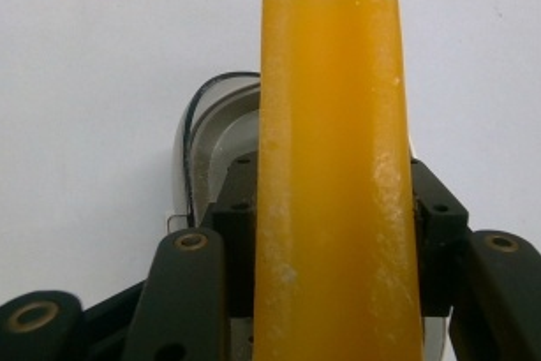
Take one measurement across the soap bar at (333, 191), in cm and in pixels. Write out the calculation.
Real size: about 3.1 cm
Endpoints: (258, 191), (411, 191)
Size in the image = 411 - 258 = 153 px
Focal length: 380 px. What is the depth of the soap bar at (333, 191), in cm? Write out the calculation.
Distance = focal length * real size / size in the image = 380 * 3.1 / 153 = 7.7 cm
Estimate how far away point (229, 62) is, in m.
0.192
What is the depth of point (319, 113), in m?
0.080
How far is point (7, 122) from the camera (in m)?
0.166
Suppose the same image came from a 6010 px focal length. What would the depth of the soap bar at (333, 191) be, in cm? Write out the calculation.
Distance = focal length * real size / size in the image = 6010 * 3.1 / 153 = 121.8 cm
